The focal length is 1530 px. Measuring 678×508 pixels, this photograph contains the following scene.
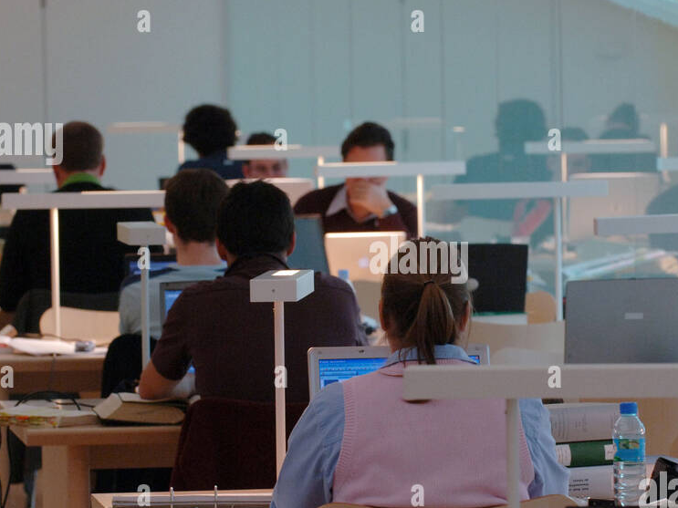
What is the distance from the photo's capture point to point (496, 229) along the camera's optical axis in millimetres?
7317

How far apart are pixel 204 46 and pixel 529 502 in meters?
8.87

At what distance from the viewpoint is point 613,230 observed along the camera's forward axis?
3.54 meters

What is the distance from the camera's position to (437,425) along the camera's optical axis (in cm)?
231

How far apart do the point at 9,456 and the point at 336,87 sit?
5159mm

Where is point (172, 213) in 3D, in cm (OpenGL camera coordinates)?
(-44, 11, -409)

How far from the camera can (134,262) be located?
13.9ft

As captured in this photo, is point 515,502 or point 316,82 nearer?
point 515,502

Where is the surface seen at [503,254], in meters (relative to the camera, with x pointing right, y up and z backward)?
(0.55, 0.00, -5.08)

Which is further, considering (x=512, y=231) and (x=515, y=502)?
(x=512, y=231)

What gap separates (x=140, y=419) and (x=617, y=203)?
3.43 meters

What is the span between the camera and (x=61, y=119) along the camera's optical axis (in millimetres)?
10283

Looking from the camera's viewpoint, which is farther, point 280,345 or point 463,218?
point 463,218

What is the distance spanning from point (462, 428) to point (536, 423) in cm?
17

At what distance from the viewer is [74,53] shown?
10324mm

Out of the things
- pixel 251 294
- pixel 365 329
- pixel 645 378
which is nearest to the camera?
pixel 645 378

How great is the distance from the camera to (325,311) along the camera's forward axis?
3.35m

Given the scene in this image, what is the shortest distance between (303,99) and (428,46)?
6.10 feet

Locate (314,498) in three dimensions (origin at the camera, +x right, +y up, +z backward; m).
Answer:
(-0.04, -0.38, -2.40)

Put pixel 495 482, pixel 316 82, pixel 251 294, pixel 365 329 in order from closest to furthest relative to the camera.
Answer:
1. pixel 495 482
2. pixel 251 294
3. pixel 365 329
4. pixel 316 82

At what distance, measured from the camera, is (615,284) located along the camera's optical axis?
3018 millimetres

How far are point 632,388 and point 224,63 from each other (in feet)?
30.8

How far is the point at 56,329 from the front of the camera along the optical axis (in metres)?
4.62
